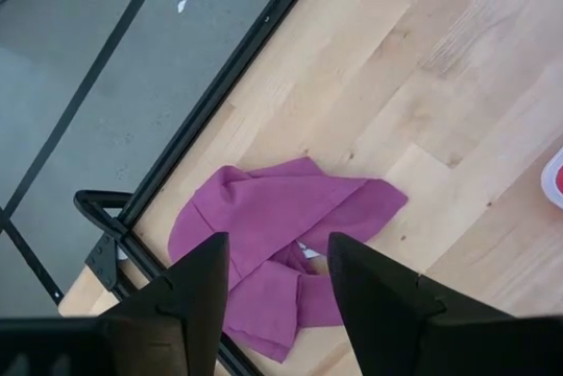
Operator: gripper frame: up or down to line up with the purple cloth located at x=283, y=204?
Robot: down
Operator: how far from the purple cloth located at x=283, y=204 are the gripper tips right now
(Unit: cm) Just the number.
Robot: 25.8
